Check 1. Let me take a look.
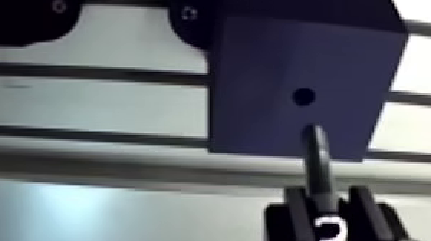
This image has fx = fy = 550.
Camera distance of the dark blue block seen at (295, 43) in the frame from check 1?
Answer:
21.2 cm
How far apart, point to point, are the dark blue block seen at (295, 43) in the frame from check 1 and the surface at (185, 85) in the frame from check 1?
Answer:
11.4 cm
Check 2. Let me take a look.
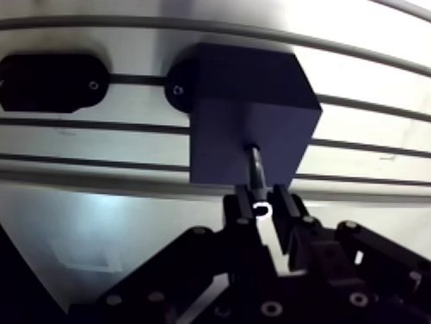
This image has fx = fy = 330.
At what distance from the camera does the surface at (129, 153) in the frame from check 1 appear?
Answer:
35.3 cm
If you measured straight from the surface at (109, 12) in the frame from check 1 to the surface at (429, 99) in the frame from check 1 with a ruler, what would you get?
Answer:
19.8 cm
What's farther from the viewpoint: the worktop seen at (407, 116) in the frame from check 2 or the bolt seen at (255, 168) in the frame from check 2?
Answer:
the worktop
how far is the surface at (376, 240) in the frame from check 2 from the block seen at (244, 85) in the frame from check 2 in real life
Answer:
11.9 cm
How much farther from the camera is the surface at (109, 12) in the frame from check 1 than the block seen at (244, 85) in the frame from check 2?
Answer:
8.4 cm
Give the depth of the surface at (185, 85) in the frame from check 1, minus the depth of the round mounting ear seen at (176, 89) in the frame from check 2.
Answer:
7.0 cm
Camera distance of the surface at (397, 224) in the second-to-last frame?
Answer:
15.2 cm
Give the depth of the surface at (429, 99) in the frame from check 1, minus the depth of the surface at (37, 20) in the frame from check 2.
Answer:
11.9 cm
